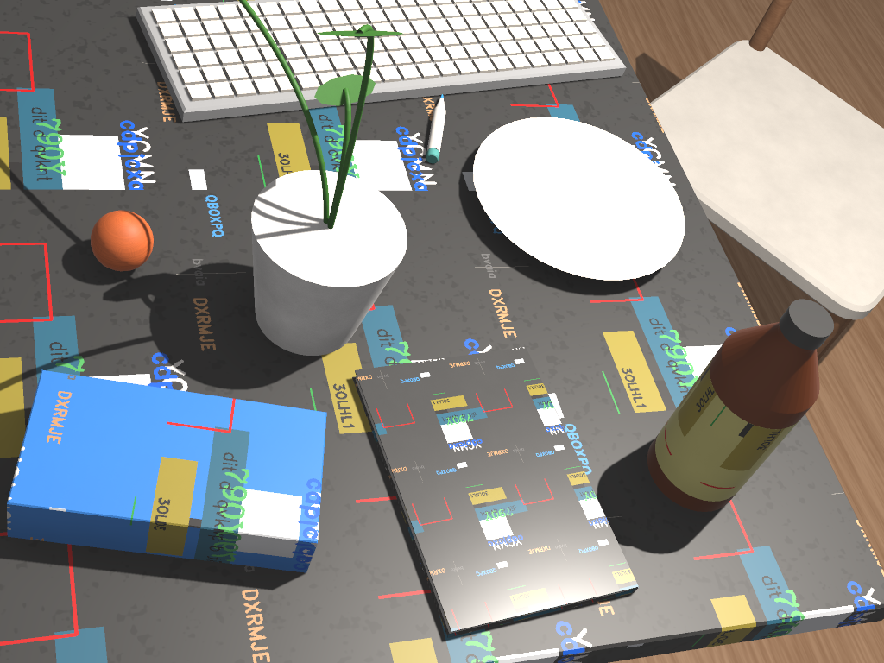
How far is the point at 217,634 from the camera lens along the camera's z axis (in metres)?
0.707

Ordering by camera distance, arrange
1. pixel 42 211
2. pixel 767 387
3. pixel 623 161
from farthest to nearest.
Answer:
pixel 623 161, pixel 42 211, pixel 767 387

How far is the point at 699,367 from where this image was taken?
94.4cm

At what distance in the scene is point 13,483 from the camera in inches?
27.13

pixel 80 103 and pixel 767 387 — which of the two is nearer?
pixel 767 387

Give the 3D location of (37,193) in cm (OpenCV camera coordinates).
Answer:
(-29.5, -10.0, 87.8)

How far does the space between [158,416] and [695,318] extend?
452mm

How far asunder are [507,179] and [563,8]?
259 millimetres

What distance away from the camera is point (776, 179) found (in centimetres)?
176.0

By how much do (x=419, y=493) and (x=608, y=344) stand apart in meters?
0.223

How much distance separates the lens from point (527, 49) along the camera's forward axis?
1.115 meters

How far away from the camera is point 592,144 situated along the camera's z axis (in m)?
1.060

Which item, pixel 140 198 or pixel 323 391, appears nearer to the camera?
pixel 323 391

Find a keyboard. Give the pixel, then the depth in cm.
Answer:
[416,63], 106.3 cm

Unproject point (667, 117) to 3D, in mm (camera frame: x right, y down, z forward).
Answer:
(335, -317, 1783)

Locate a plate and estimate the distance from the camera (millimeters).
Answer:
(578, 198), 1024 millimeters

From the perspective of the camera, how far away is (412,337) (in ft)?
2.907

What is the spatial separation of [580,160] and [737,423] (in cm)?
35.2

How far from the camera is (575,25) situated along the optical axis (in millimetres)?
1163
